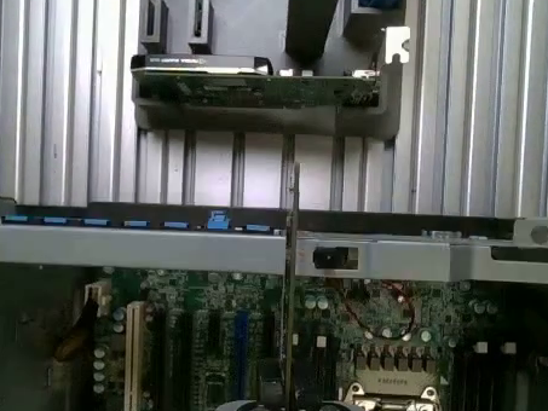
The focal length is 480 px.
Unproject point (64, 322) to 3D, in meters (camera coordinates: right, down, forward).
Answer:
(-0.149, 0.083, 0.325)

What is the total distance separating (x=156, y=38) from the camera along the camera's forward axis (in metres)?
0.354

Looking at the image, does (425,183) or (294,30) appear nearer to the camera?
(294,30)

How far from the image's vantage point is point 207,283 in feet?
1.184

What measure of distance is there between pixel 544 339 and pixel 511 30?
9.27 inches

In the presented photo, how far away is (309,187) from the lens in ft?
1.249

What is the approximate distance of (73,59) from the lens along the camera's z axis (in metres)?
0.381

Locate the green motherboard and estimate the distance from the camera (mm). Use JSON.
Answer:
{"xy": [224, 333], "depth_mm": 359}

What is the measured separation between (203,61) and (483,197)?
0.777 ft

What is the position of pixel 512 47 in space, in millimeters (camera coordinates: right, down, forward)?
(185, -123, 389)

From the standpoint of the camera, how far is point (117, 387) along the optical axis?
35.7cm

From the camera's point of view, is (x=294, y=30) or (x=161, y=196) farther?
(x=161, y=196)

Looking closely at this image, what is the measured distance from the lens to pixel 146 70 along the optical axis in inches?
12.05

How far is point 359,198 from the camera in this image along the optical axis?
0.380 m

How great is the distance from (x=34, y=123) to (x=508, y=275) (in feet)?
1.161

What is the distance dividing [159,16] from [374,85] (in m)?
0.167

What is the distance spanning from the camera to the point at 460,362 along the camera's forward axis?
357 mm

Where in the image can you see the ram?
[290, 289]

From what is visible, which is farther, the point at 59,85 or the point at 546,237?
the point at 59,85
